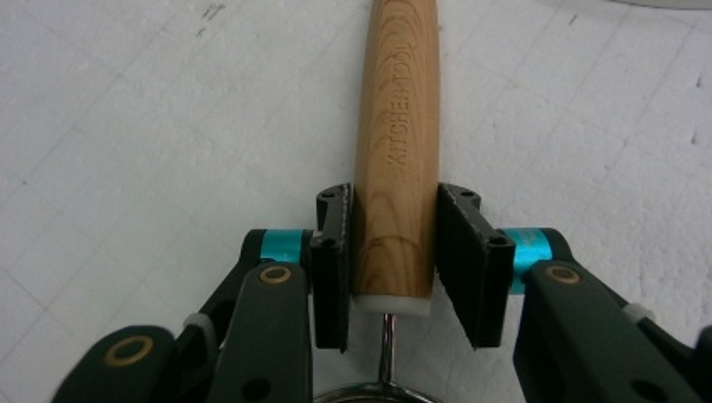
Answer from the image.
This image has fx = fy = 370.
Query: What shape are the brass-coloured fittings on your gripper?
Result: Round, like rings
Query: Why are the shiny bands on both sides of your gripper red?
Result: They aren't red; the shiny bands are teal blue.
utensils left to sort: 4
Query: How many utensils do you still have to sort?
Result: 4 utensils
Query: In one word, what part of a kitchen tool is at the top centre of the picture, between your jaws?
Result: Handle
Query: From the point at (x=371, y=206), how far is the wooden handle at (x=399, y=110)? Reply in plain English.
Result: Straight-line distance, the point at (x=371, y=206) to the wooden handle at (x=399, y=110): 1.0 inches.
